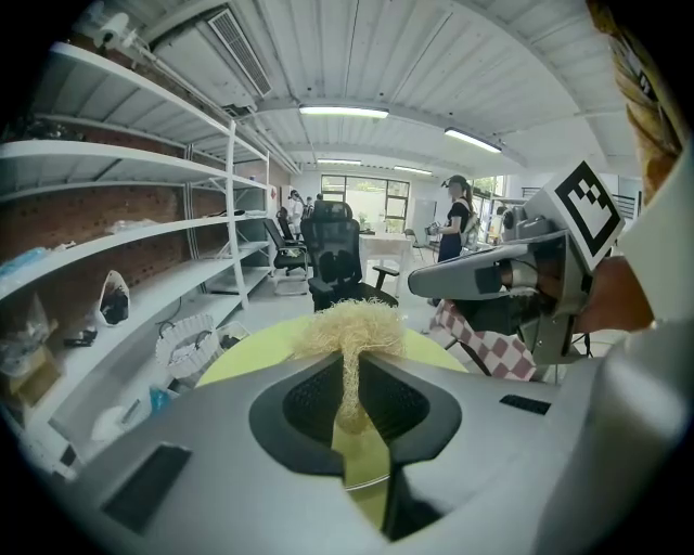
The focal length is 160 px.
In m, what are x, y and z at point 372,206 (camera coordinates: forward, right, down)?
(5.239, 0.841, -2.205)

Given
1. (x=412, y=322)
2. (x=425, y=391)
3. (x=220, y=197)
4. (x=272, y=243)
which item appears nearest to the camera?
(x=425, y=391)

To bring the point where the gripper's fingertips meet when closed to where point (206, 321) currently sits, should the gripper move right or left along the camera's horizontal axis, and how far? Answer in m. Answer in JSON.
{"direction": "left", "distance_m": 0.990}

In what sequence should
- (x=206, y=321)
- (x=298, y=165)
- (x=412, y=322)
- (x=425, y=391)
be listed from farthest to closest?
1. (x=298, y=165)
2. (x=412, y=322)
3. (x=206, y=321)
4. (x=425, y=391)

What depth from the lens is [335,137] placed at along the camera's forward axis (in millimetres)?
3269

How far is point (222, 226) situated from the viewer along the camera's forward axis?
204.4 cm

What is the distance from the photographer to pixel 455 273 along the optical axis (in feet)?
0.374

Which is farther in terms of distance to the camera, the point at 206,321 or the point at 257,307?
the point at 257,307

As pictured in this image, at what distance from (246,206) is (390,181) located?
450.3 cm

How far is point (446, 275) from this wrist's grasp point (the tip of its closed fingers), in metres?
0.088

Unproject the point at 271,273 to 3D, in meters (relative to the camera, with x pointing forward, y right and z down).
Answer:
(2.675, -1.306, 0.028)

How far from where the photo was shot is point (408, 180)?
4.912 metres

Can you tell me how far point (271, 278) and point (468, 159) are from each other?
5.676m

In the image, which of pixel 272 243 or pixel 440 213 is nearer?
pixel 272 243

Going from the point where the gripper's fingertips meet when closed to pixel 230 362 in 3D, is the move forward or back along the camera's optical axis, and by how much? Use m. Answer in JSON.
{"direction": "forward", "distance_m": 0.193}

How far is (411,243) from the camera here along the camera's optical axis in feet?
6.300

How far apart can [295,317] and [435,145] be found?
4.692m

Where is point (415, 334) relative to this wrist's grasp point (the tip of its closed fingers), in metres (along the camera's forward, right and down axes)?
(0.333, 0.193, 0.130)

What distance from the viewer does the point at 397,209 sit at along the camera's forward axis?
5.258 meters

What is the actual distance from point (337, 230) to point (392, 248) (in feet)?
2.781

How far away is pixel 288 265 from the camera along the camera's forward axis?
2007mm

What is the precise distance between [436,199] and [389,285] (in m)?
4.521

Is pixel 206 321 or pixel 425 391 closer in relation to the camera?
pixel 425 391

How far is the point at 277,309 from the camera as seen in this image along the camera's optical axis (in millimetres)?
1813

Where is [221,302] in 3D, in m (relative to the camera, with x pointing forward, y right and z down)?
(1.493, -1.350, 0.334)

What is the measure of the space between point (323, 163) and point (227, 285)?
187.35 inches

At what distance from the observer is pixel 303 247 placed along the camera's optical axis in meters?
2.157
